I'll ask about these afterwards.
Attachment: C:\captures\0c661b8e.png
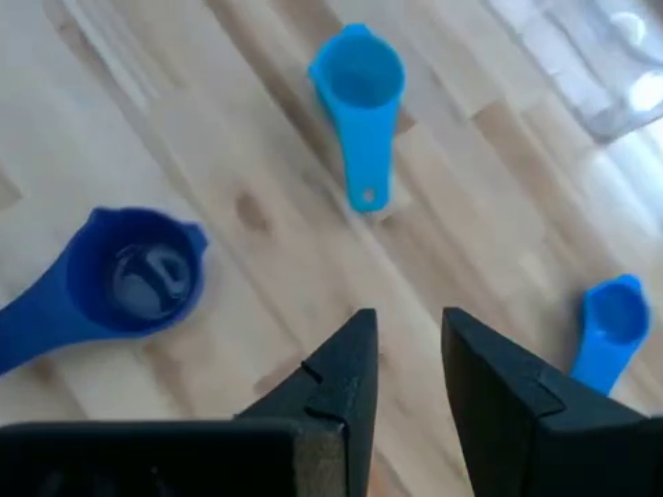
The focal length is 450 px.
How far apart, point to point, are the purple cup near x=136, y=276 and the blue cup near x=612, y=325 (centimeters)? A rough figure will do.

Close to 35 cm.

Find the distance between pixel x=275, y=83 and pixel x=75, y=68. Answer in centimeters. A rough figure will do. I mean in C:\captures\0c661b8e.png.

My estimate is 14 cm.

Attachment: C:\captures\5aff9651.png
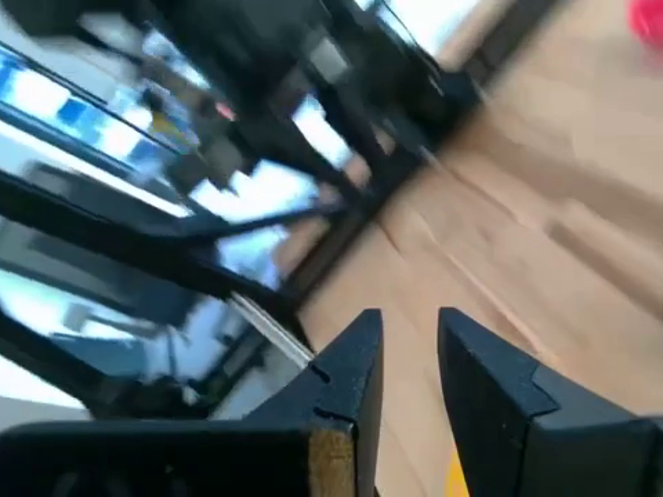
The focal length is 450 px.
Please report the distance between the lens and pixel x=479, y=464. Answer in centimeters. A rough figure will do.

I'd say 8 cm.

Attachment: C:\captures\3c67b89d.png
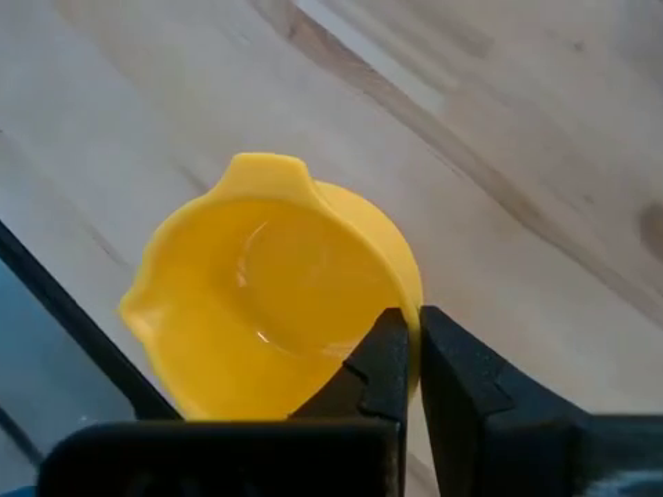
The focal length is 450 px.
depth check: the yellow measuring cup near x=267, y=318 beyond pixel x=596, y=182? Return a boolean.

false

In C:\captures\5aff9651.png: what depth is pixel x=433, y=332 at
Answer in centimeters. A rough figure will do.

About 50 cm.

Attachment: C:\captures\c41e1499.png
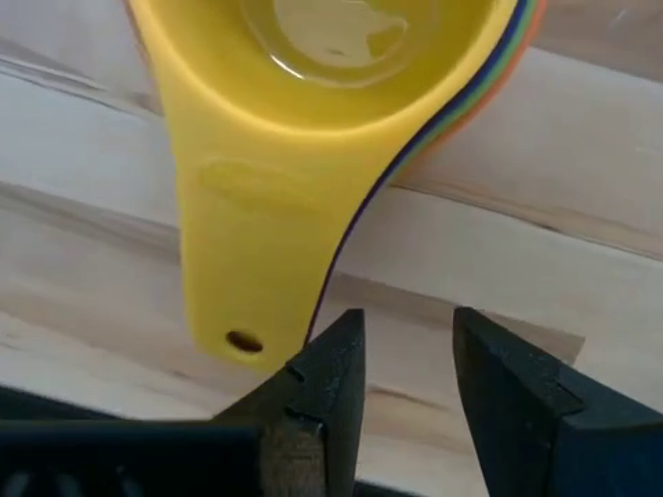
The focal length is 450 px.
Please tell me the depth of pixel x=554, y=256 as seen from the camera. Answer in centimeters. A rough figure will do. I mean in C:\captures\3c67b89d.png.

It's about 19 cm away.

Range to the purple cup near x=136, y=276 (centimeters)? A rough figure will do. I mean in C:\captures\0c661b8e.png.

About 30 cm.

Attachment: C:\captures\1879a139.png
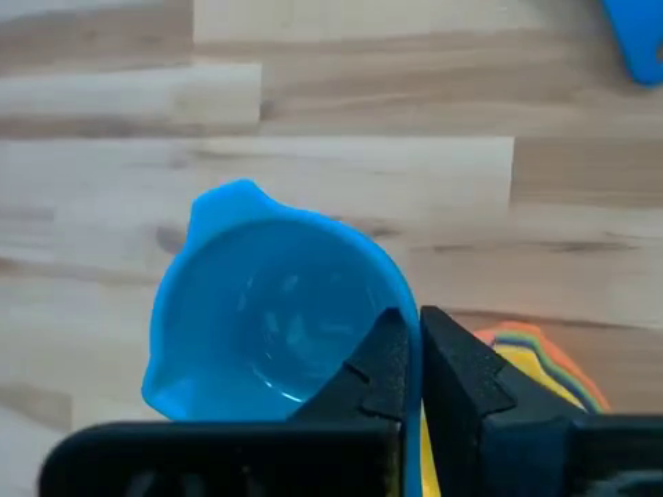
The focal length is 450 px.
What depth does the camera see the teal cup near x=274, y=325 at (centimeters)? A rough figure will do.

Looks like 13 cm.

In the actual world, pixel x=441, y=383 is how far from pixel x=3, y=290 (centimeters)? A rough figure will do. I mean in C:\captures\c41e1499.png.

roughly 18 cm

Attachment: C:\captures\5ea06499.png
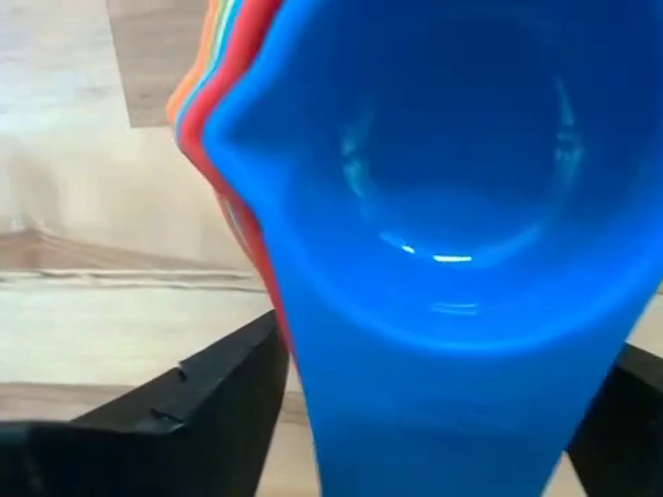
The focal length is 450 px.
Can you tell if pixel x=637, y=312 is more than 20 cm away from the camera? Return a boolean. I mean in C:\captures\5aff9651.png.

true

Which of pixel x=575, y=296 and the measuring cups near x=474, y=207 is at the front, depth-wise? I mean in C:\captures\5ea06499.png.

Pixel x=575, y=296 is closer.

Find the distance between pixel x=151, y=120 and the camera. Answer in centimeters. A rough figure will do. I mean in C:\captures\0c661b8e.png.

About 34 cm.

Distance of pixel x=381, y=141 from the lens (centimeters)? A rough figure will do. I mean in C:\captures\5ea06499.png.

That's 8 cm.

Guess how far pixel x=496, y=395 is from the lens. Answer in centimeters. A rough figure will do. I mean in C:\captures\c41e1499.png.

It's about 8 cm away.

